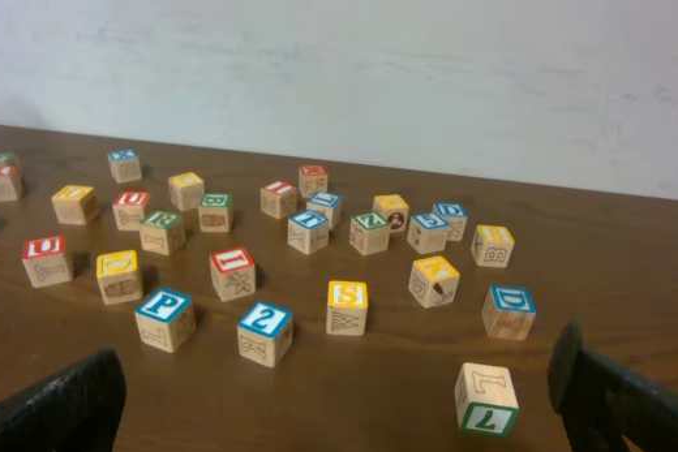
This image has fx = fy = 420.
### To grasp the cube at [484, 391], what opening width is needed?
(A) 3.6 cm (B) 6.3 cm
(A) 3.6 cm

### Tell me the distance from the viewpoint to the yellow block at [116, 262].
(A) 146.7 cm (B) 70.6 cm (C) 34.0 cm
(C) 34.0 cm

